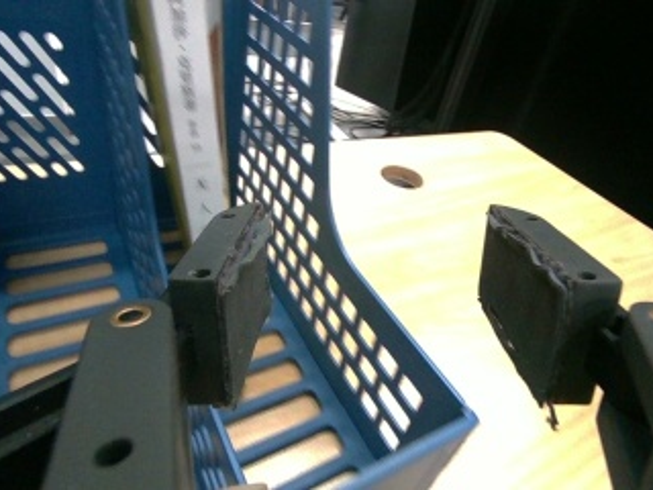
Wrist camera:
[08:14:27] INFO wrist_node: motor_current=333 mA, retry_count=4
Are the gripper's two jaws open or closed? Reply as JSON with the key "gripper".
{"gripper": "open"}

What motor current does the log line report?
The log line reports a motor current of 333 mA.

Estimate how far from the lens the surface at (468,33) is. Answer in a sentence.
I'd estimate 148 cm.

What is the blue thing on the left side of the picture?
It is a blue plastic holder with slots and holes in its sides and base.

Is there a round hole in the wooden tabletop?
Yes, there is a round hole in the tabletop.

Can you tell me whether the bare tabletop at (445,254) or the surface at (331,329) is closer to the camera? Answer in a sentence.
It looks like the surface at (331,329) is nearer.

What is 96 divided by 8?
It's 12

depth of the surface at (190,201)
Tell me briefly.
Approximately 16 cm.

